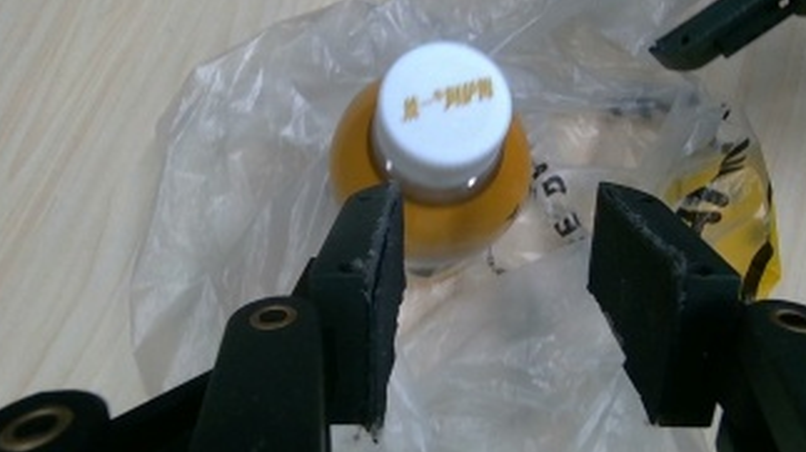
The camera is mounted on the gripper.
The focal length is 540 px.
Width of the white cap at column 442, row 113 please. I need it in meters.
It's about 0.028 meters across.

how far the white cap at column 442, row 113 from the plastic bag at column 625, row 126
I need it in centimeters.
Around 20.5 centimeters.

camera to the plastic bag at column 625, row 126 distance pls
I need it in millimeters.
Depth: 296 millimeters.

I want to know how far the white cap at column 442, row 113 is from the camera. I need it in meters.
Around 0.117 meters.

